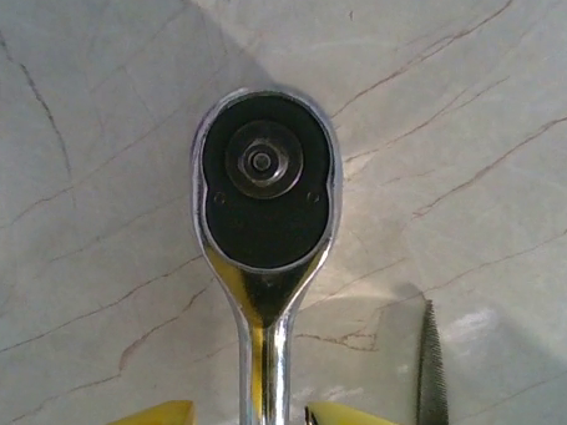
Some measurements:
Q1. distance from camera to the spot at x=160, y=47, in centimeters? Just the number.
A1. 9.7

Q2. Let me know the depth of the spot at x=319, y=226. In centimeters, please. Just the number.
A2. 8.8

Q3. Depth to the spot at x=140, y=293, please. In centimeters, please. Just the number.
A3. 10.5

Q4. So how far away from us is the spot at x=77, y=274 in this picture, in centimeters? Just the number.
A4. 10.5

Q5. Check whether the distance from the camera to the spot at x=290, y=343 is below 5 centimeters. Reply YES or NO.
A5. NO

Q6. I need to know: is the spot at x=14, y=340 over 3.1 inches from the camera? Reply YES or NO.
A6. YES

